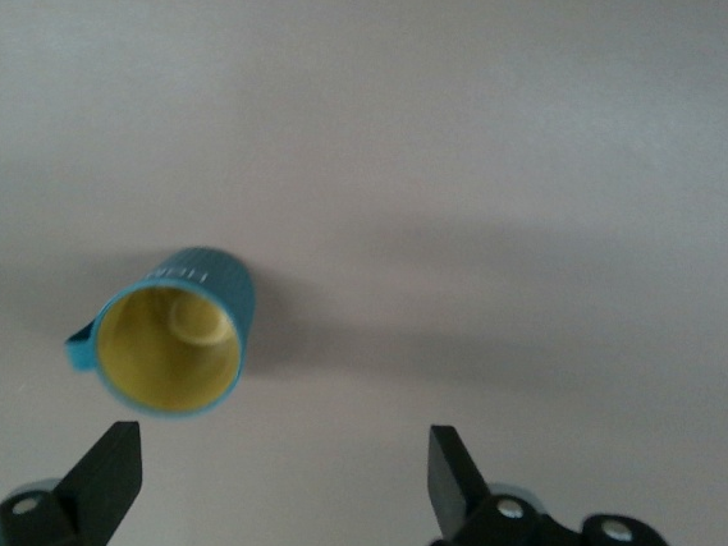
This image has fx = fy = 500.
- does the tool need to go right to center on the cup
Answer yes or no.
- no
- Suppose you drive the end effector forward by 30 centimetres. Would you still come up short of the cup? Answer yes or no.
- no
